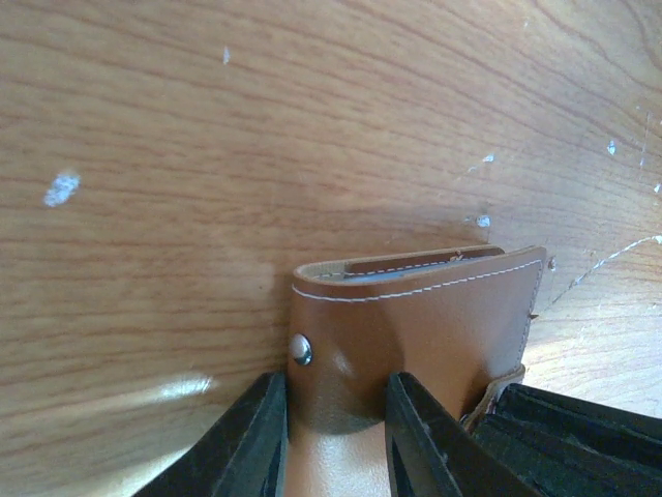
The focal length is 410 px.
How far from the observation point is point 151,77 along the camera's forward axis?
2.49 inches

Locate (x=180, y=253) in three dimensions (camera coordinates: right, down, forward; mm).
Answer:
(-27, 1, 74)

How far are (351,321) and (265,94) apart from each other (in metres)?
0.046

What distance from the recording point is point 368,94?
8.4 centimetres

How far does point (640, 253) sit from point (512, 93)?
124mm

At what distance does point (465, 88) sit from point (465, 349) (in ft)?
0.214

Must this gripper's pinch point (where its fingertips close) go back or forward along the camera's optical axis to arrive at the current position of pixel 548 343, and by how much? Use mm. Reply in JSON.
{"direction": "forward", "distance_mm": 68}

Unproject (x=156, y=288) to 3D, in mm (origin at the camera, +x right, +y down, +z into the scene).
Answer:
(-31, 7, 74)

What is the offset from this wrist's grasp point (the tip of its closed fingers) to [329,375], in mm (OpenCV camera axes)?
(-1, -9, -11)

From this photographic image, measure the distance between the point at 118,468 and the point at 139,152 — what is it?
64 millimetres

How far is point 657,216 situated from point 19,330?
0.225 m

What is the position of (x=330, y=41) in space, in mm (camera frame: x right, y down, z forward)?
(0, -39, 76)

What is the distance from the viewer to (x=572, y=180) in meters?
0.134

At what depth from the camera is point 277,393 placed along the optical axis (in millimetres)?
84

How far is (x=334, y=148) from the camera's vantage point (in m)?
0.084

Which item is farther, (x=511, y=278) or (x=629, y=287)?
(x=629, y=287)

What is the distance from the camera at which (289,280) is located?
0.089m

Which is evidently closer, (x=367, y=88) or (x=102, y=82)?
(x=102, y=82)

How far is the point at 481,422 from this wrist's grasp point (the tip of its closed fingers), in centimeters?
4.5

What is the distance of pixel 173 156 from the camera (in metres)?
0.069

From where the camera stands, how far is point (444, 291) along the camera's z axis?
93mm

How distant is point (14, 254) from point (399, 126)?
3.00 inches

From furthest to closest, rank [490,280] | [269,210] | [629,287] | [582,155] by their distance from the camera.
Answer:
[629,287]
[582,155]
[490,280]
[269,210]

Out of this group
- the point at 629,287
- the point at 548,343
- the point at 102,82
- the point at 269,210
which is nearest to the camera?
the point at 102,82

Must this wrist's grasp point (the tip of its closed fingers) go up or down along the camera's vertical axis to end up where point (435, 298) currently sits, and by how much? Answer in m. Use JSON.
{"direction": "up", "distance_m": 0.024}

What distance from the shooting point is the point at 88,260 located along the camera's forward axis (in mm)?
67

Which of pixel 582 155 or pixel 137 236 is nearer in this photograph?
pixel 137 236
